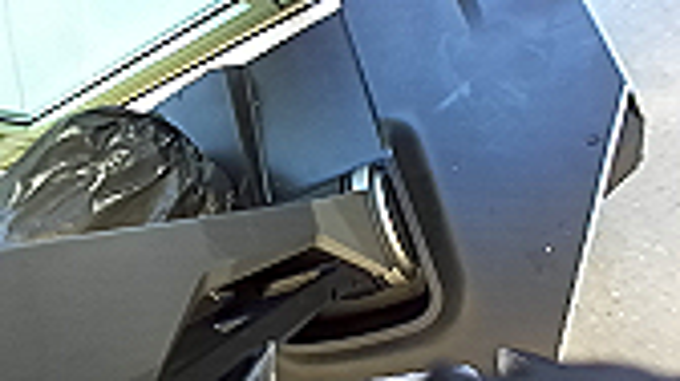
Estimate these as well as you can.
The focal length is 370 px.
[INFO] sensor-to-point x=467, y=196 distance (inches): 15.0
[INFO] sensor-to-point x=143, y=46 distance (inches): 35.4
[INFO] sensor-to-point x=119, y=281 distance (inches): 4.8
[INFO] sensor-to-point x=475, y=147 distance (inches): 15.2
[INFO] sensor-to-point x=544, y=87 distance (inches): 14.6
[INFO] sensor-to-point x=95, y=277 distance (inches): 4.5
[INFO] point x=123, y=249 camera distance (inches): 4.9
